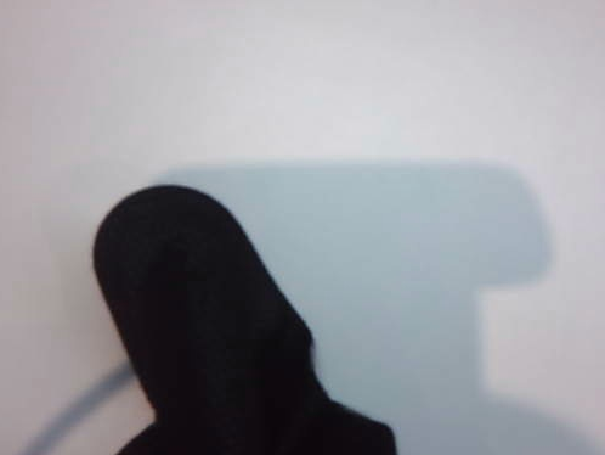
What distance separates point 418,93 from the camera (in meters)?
0.108

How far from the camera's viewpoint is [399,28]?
0.111 meters

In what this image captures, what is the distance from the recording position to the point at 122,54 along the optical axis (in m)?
0.111

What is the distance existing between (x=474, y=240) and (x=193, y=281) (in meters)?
0.054

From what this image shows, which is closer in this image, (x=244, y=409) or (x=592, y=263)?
(x=244, y=409)

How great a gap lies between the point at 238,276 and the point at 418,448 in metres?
0.046

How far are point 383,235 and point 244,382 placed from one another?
41 mm

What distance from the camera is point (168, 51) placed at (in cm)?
11.1

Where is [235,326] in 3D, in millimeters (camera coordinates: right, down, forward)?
(-10, 15, 80)

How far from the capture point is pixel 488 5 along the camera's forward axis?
11.1 cm

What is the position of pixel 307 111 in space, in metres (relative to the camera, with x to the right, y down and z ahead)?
(0.001, -0.023, 0.109)

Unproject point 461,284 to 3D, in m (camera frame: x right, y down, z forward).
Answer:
(0.030, 0.011, 0.102)

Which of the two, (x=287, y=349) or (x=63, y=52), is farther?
(x=63, y=52)

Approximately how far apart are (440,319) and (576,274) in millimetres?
27

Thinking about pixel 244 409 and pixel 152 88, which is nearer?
pixel 244 409

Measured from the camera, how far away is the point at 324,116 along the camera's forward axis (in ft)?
0.355

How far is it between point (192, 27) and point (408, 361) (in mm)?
77

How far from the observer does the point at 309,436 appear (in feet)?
0.277

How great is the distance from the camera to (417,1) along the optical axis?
11.1 cm

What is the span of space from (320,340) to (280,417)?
0.022 meters

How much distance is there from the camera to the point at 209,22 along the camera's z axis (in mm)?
112
